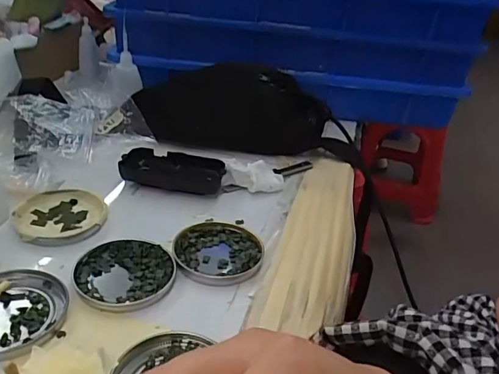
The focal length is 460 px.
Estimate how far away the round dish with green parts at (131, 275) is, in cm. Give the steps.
Edge pixels: (72, 274), (176, 274)
Actual span ≈ 8.4 cm
Span in the image = 176 - 72 = 104 px
Distance from the camera = focal length · actual span / span in the image = 460 · 8.4 / 104 = 37.2 cm
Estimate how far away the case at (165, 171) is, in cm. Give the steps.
Edge pixels: (118, 163), (222, 177)
Actual span ≈ 11.6 cm
Span in the image = √((222 - 118)² + (177 - 163)²) = 105 px
Distance from the camera = focal length · actual span / span in the image = 460 · 11.6 / 105 = 50.8 cm
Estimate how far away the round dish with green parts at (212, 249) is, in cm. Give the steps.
Edge pixels: (172, 252), (263, 252)
Actual span ≈ 8.3 cm
Span in the image = 263 - 172 = 91 px
Distance from the camera = focal length · actual span / span in the image = 460 · 8.3 / 91 = 42.0 cm
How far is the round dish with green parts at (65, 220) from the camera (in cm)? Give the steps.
Edge pixels: (12, 223), (108, 211)
Actual span ≈ 9.1 cm
Span in the image = √((108 - 12)² + (223 - 211)²) = 97 px
Distance from the camera = focal length · actual span / span in the image = 460 · 9.1 / 97 = 43.2 cm
